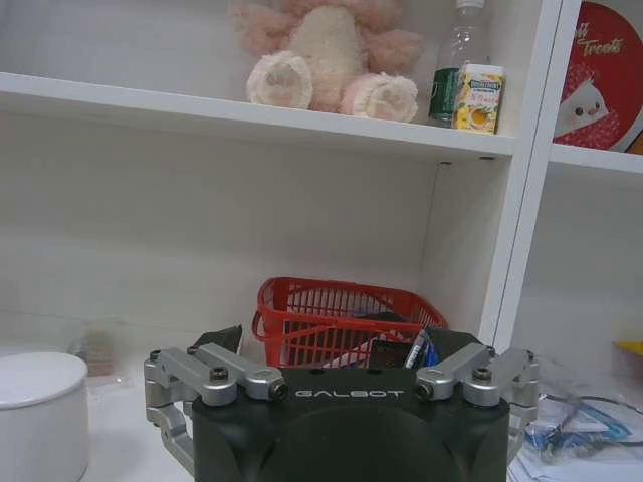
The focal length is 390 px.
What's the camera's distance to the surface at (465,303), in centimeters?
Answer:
It's 47.8cm away.
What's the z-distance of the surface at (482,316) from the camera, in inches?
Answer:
Depth: 17.0in.
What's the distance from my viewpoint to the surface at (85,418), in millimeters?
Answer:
Its depth is about 344mm.
